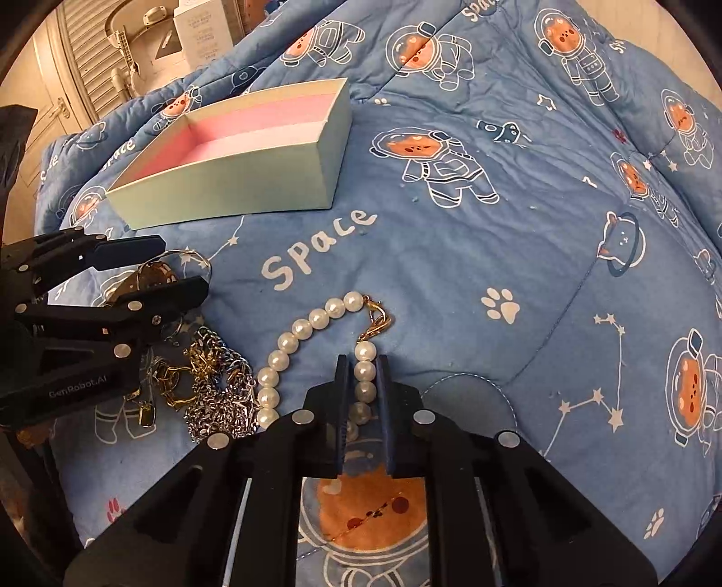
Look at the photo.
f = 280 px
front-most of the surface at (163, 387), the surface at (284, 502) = surface at (284, 502)
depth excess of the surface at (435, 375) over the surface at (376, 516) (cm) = 3.2
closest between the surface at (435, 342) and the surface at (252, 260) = surface at (435, 342)
